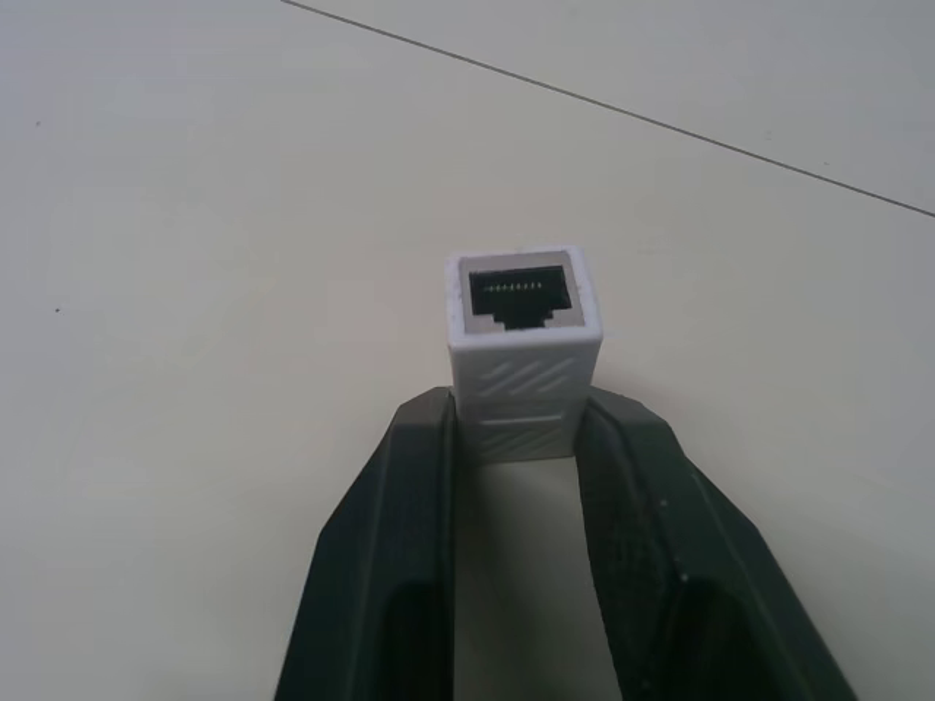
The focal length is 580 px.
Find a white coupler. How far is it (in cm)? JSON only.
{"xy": [522, 349], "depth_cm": 7.6}
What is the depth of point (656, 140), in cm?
17.0
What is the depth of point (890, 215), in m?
0.150
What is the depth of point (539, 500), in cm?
10.0
